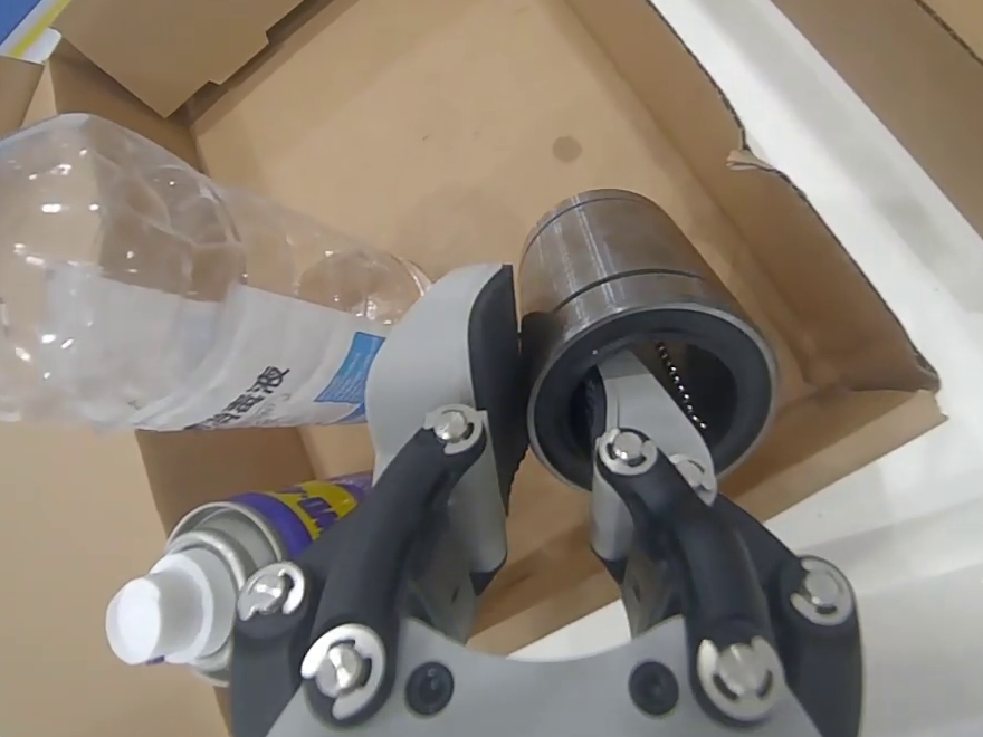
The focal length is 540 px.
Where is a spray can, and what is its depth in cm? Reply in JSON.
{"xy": [217, 557], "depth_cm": 11.8}
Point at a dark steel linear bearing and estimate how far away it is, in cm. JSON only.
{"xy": [641, 302], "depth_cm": 10.9}
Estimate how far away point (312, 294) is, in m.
0.135
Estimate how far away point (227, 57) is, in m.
0.271
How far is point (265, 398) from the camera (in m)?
0.132
